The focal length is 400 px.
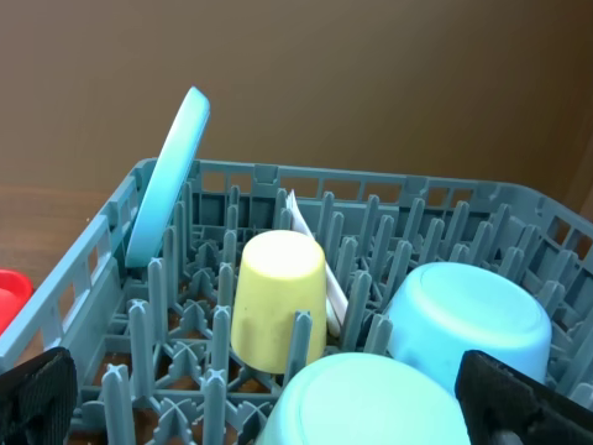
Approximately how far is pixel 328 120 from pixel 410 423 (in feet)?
1.54

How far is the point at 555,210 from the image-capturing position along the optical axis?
18.95 inches

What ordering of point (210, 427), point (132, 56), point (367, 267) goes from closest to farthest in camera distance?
point (210, 427), point (367, 267), point (132, 56)

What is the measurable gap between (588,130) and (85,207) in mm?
759

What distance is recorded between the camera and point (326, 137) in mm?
605

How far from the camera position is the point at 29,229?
47.7cm

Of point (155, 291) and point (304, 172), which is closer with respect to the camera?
point (155, 291)

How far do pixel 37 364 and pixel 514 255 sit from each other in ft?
1.41

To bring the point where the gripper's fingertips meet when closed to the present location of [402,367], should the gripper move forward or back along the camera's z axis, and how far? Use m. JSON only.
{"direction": "forward", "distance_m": 0.125}

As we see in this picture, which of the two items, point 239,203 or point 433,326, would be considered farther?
point 239,203

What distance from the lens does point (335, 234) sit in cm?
42.1

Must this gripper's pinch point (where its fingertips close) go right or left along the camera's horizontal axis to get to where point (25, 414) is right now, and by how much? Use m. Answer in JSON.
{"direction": "left", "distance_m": 0.044}

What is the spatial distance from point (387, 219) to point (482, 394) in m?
0.36

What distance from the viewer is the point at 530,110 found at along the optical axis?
2.033 feet

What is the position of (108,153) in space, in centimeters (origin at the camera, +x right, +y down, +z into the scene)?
(-28.2, -10.3, 58.0)

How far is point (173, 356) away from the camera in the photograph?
0.31 metres

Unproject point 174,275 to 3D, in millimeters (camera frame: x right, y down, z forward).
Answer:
(-115, 49, 369)

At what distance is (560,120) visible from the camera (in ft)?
2.07

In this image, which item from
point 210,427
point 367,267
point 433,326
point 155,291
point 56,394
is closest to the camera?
point 56,394

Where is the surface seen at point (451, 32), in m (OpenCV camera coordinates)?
(0.211, -0.259, 0.559)

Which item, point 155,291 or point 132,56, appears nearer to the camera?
point 155,291

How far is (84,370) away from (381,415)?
0.21m

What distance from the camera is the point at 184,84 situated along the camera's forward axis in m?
0.55

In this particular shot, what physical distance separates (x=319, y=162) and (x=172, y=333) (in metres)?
0.37

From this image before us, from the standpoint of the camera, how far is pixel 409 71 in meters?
0.58

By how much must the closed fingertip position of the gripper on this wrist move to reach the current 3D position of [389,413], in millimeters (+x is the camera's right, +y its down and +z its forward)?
(52, 57, 100)

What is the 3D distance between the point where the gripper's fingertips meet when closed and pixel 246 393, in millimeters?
211
